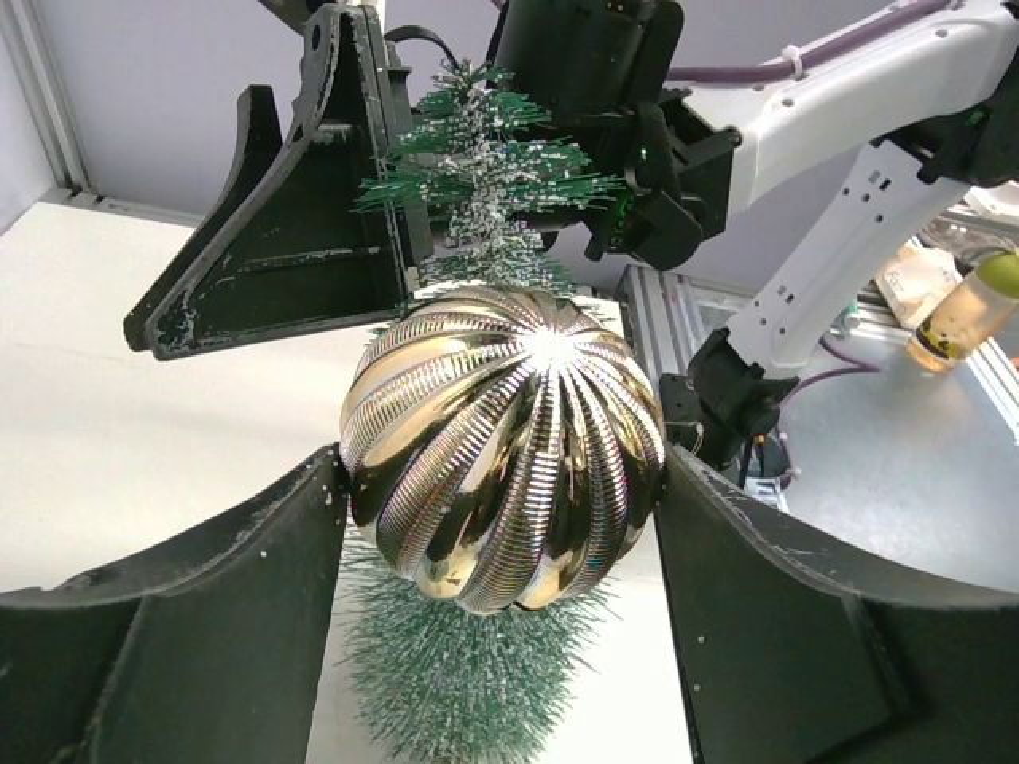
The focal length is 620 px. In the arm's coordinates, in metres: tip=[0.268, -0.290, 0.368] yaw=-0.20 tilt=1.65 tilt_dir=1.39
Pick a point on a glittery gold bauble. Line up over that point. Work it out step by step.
Glittery gold bauble: pixel (503, 454)
Spot straight below the gripper: (507, 460)
Offset right in the picture ≈ -0.003 m
Offset up in the picture ≈ -0.013 m
Picture right, in the arm's axes = (cos(yaw), sin(yaw)) = (cos(-0.20), sin(-0.20)) = (0.980, -0.199)
Picture up, in the arm's axes = (-sin(yaw), cos(yaw)) = (0.199, 0.980)
Move = offset right × picture right + offset up × picture up = -0.003 × (0.980, -0.199) + (-0.013) × (0.199, 0.980) = (-0.006, -0.012) m
New position = tip + move = (0.268, -0.290) + (-0.006, -0.012) = (0.262, -0.302) m
Distance to move = √((-0.006)² + (-0.012)²) = 0.013 m
Lined up before moving (within 0.02 m)? 0.013 < 0.02, so yes
